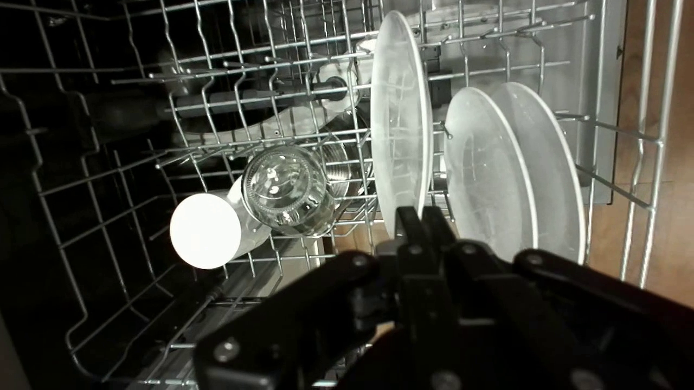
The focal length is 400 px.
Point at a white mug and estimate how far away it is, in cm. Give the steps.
Pixel: (205, 231)
Endpoints: (199, 193), (233, 259)
Apparent size = √((233 - 199)² + (259 - 193)²) = 74 px
True size ≈ 7.8 cm
Distance from the camera = focal length · true size / apparent size = 400 · 7.8 / 74 = 42.2 cm
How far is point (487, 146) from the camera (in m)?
0.33
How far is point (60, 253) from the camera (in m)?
0.40
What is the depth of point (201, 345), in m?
0.09
